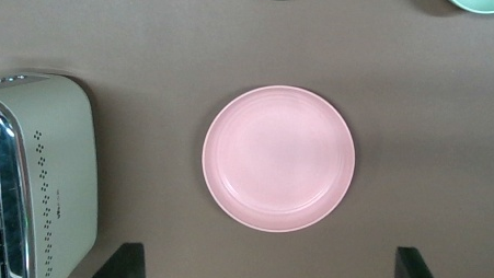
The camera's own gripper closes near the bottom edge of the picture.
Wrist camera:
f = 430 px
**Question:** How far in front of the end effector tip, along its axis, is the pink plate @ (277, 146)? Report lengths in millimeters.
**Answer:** Approximately 406 millimeters.

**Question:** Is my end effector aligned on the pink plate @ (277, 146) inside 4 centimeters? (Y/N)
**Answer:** Y.

